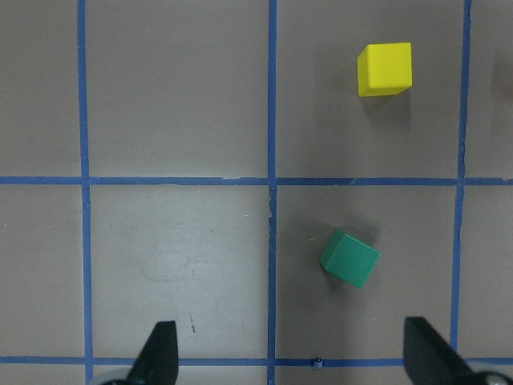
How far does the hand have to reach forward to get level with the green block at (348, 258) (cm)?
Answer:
26.6 cm
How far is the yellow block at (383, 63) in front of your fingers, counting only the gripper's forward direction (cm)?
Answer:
28.1 cm
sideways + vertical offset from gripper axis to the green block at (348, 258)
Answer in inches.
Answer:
right 3.5 in / down 1.9 in
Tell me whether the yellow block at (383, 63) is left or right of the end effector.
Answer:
right
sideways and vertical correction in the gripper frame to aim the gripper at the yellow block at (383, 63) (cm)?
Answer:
right 12.6 cm / up 17.4 cm
